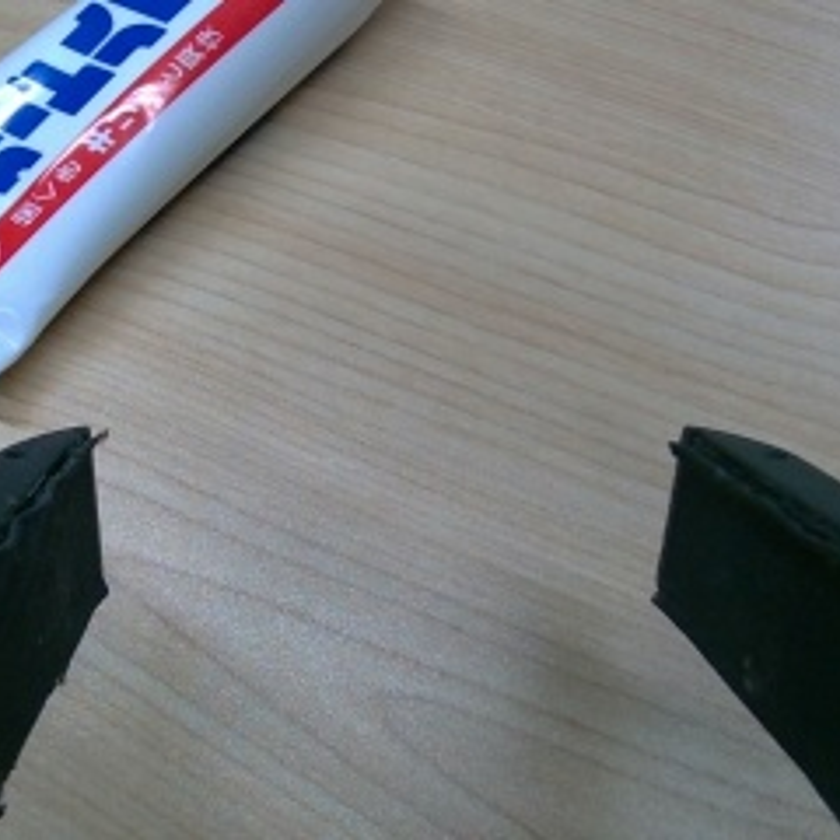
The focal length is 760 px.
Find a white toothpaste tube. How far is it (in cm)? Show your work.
Location: (82, 134)
Opposite edges: (18, 48), (165, 198)
Size in the image = √((165 - 18)² + (198 - 48)²) = 210 px
Physical size ≈ 4.2 cm
Distance = focal length × physical size / size in the image = 760 × 4.2 / 210 = 15.2 cm
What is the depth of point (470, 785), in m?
0.109
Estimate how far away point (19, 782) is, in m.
0.110
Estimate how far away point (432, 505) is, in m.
0.130
